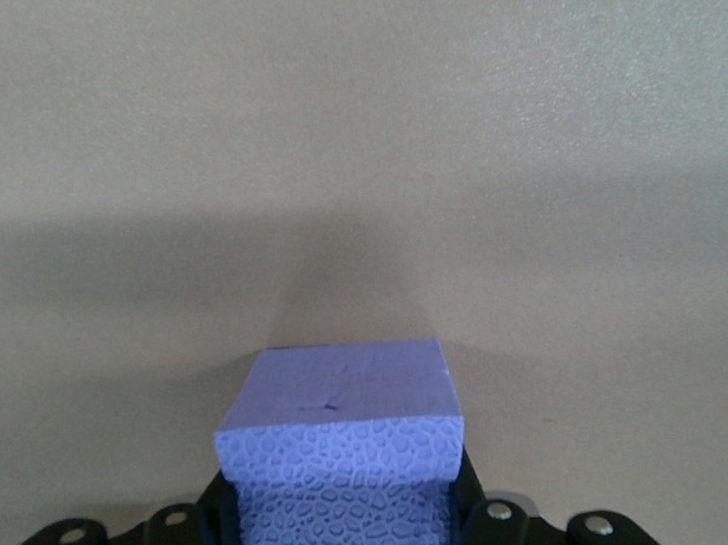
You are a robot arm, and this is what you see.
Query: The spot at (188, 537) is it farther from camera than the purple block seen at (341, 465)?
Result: No.
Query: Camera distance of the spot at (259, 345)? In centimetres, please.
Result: 18.2 cm, roughly.
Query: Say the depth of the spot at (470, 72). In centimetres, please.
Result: Around 16.1 cm.
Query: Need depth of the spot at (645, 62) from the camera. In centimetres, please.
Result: It's 15.8 cm away.
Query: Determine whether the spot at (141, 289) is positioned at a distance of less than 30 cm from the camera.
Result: Yes.
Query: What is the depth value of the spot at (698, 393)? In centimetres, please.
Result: It's about 17.8 cm away.
